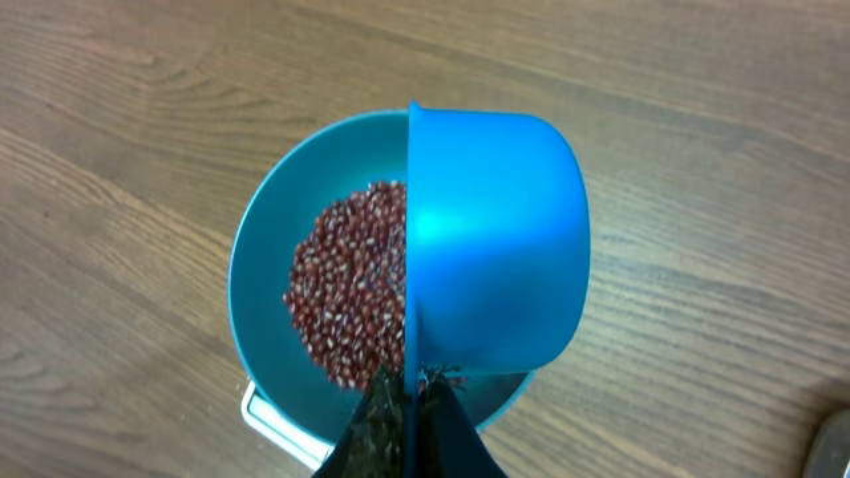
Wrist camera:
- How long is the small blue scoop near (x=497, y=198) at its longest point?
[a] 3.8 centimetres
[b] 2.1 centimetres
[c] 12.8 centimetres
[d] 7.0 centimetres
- d
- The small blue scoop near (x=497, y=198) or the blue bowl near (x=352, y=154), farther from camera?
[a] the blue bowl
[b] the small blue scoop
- a
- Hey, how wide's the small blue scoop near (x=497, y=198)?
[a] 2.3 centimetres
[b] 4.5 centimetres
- b
